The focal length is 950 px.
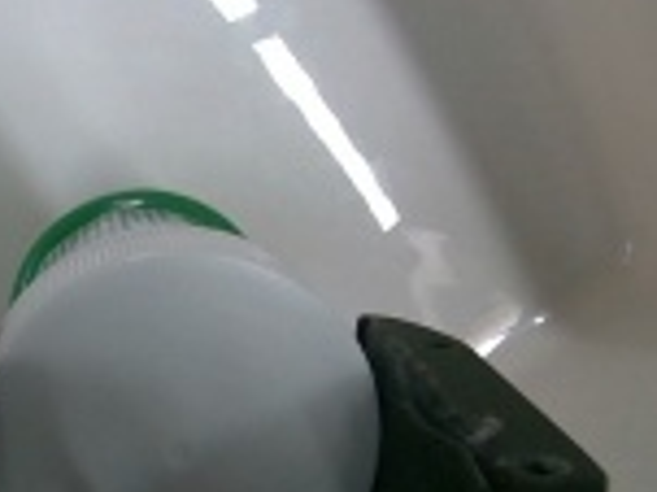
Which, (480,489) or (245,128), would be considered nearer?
(480,489)

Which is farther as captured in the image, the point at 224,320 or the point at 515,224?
the point at 515,224

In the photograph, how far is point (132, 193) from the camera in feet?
0.506

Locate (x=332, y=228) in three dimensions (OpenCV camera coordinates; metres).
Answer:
(0.000, -0.003, 0.171)

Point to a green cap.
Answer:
[154, 202]

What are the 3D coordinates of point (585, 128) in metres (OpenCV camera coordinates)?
(0.042, -0.019, 0.179)

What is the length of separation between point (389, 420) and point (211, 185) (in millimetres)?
81

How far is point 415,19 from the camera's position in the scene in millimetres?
169

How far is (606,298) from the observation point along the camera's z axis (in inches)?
7.12

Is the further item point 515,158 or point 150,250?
point 515,158

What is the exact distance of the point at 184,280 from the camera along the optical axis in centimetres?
8.8

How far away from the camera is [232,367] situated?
0.089 metres

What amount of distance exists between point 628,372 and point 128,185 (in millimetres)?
86

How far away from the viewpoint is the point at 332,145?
16.9cm

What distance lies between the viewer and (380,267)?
0.570 feet

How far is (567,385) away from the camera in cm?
17.0
